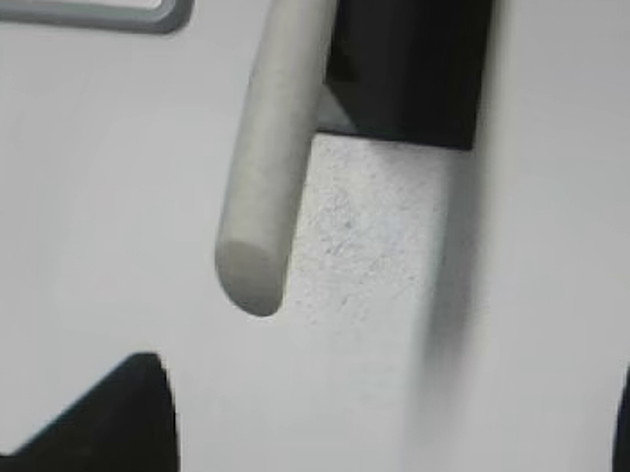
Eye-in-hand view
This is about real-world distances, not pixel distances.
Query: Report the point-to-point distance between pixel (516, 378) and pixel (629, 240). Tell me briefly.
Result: Roughly 72 mm in a straight line.
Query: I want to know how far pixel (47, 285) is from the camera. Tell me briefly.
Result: I'd say 402 mm.
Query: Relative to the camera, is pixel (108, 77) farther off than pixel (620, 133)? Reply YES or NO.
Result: YES
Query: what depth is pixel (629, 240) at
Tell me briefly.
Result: 345 mm or so.
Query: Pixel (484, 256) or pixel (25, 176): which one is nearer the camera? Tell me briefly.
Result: Pixel (484, 256).
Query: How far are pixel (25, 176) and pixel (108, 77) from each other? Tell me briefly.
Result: Approximately 58 mm.
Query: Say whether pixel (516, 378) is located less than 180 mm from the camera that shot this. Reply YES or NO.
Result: NO
